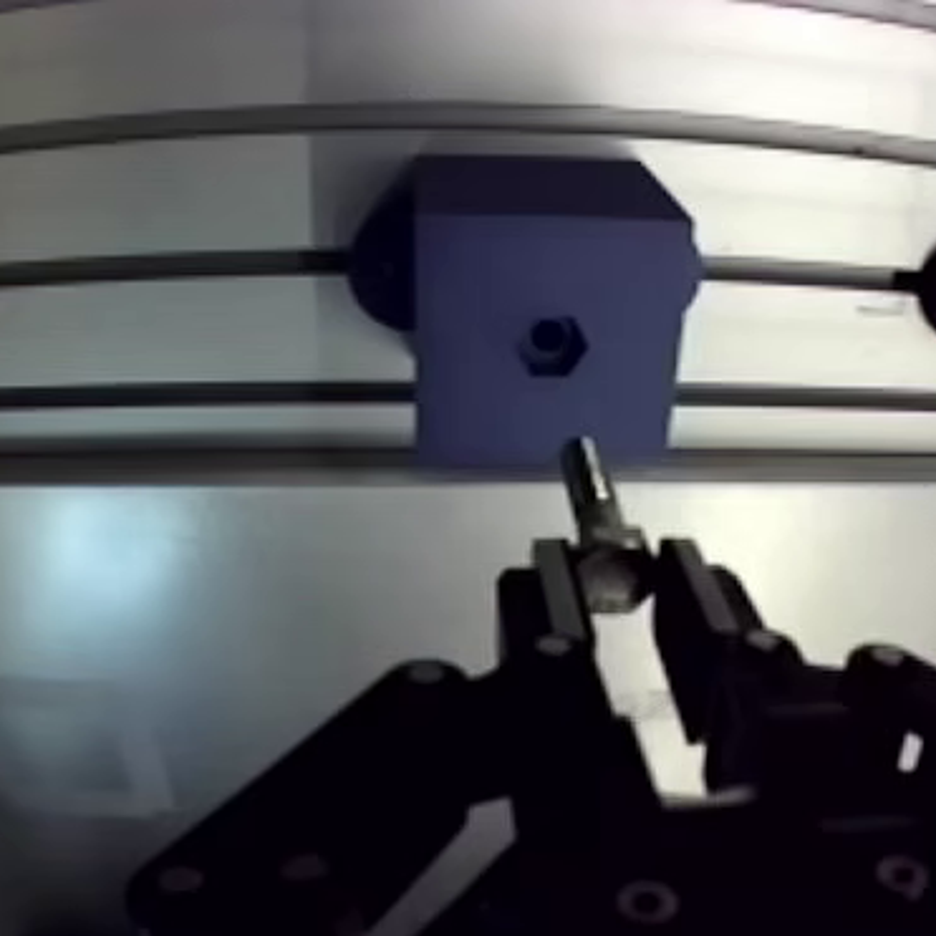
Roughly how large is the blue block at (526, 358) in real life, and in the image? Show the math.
Actual size ≈ 9.3 cm
Endpoints: (526, 160), (526, 468)
Apparent size = 468 - 160 = 308 px
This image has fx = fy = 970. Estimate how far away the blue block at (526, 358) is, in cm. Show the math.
Distance = focal length × actual size / apparent size = 970 × 9.3 / 308 = 29.3 cm
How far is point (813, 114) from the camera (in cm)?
29.2
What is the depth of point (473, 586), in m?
0.384
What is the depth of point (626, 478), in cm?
35.9
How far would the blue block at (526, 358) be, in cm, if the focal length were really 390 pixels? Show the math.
Distance = focal length × actual size / apparent size = 390 × 9.3 / 308 = 11.8 cm
